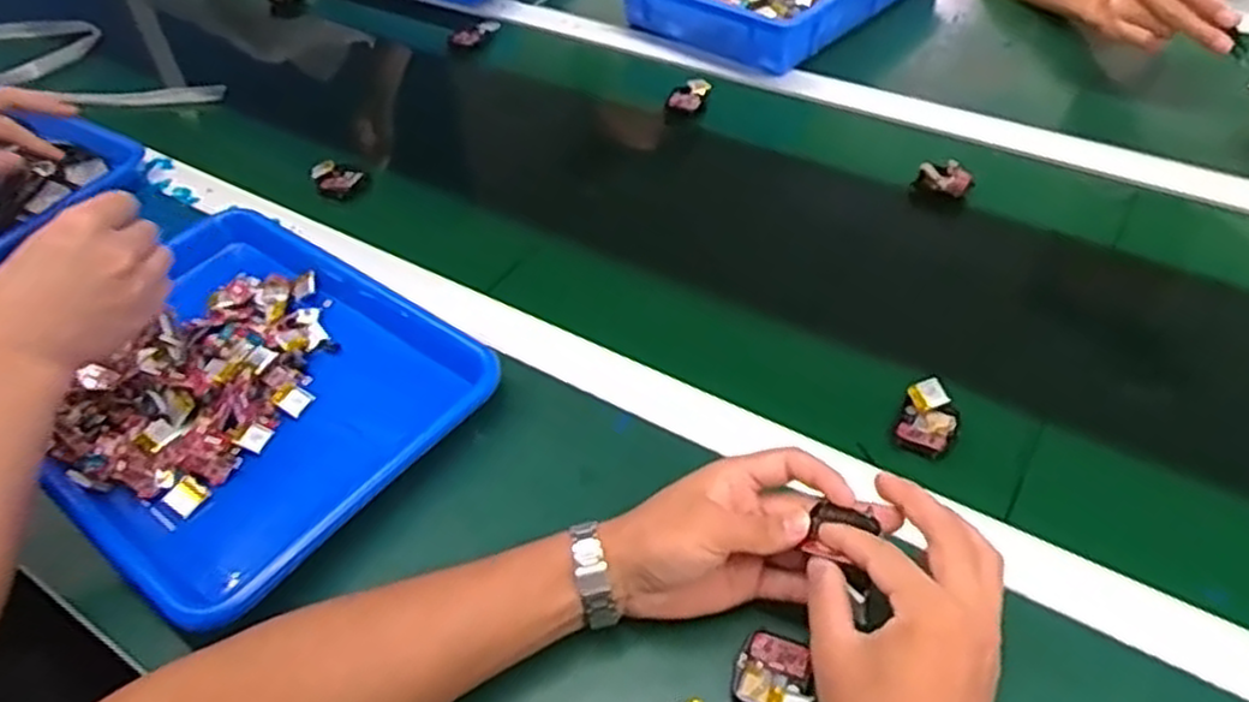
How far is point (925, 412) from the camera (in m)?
0.56
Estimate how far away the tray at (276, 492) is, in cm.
62.2
